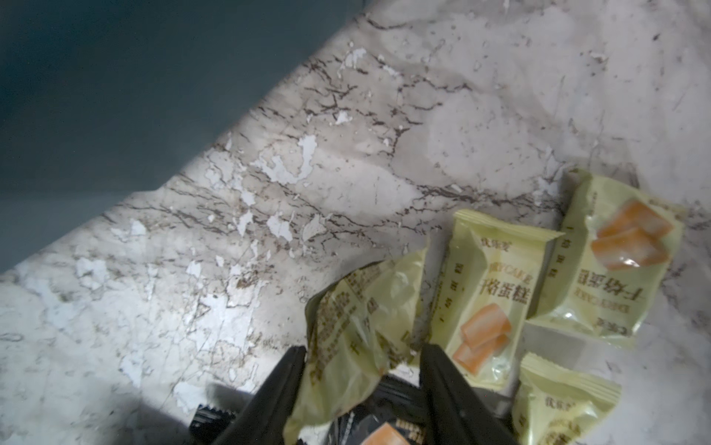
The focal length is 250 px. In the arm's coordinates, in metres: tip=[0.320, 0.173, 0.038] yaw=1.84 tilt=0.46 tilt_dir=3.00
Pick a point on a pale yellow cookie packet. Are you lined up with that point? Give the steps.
Pale yellow cookie packet: pixel (564, 401)
Where the gripper would land: (348, 328)
Error right in the picture ≈ 0.109 m
Error up in the picture ≈ -0.035 m
Picture right, in the arm's axes = (cos(yaw), sin(yaw)) = (cos(1.84), sin(1.84)) = (-0.266, 0.964)
Picture up, in the arm's axes = (-sin(yaw), cos(yaw)) = (-0.964, -0.266)
Move = error right × picture right + error up × picture up = 0.109 × (-0.266, 0.964) + (-0.035) × (-0.964, -0.266) = (0.005, 0.114) m
Goal = tip + move = (0.320, 0.173) + (0.005, 0.114) = (0.325, 0.287) m
Distance to move = √(0.005² + 0.114²) = 0.114 m
Lined up (within 0.02 m)? 0.114 ≥ 0.02, so no
